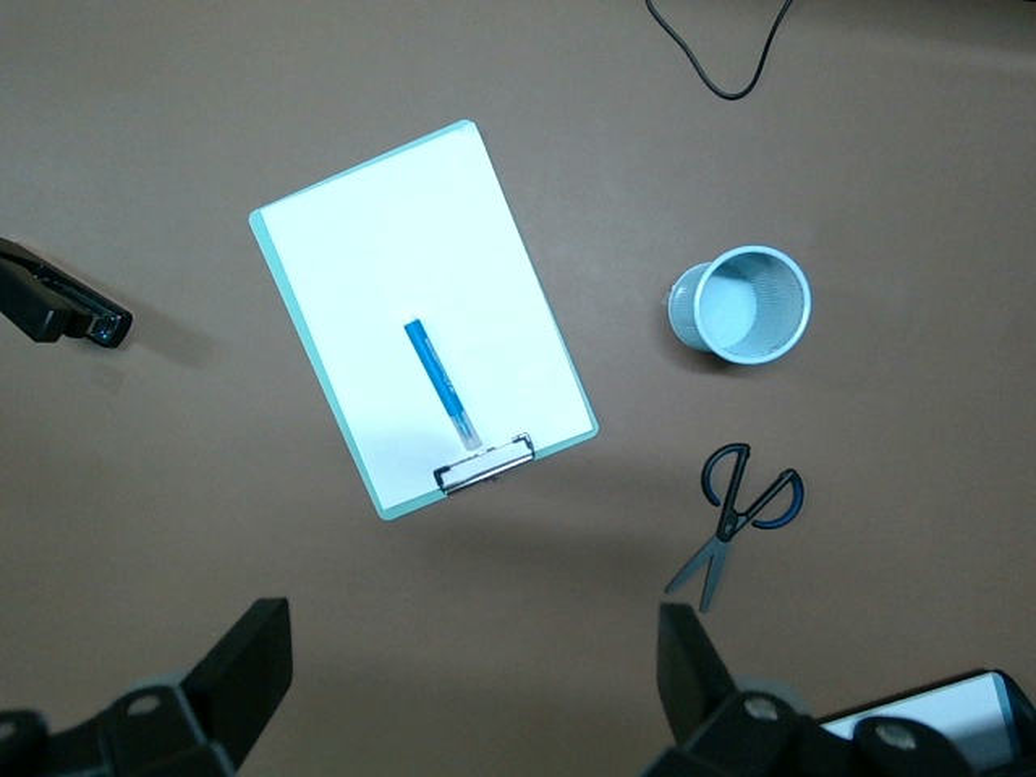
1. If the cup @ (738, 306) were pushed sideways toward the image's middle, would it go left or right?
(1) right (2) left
2
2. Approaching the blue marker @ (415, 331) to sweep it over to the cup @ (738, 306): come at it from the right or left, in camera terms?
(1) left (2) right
1
